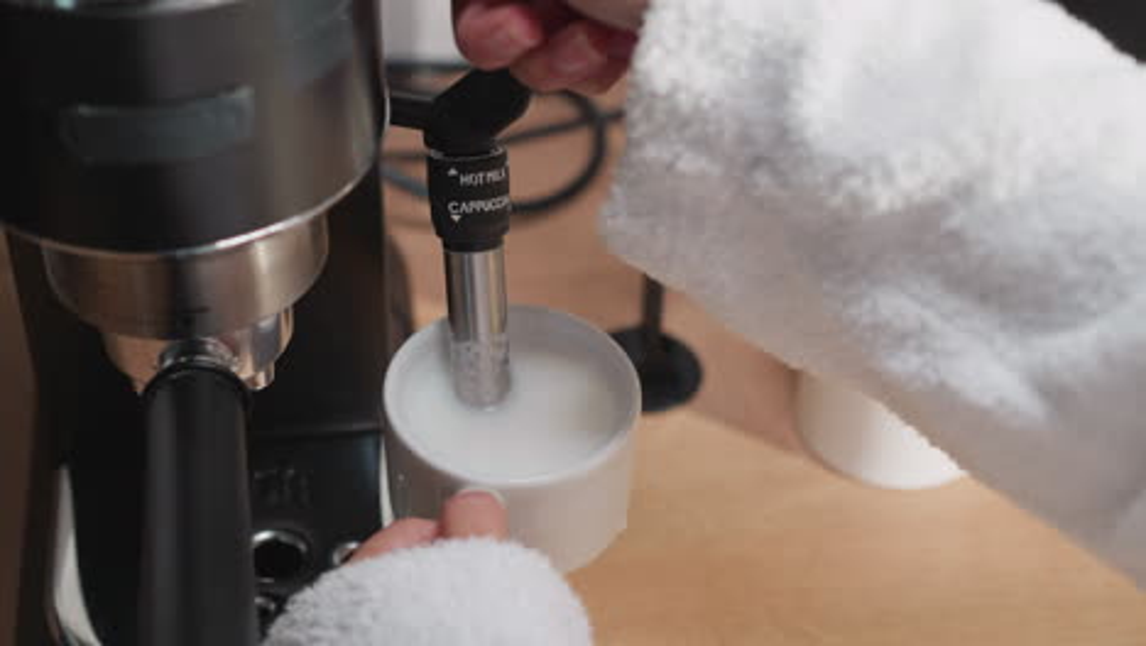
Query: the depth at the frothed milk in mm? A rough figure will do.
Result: Roughly 641 mm.
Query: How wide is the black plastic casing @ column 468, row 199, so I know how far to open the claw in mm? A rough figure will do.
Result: roughly 23 mm
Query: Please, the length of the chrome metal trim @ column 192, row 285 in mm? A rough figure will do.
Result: I'd guess 69 mm.
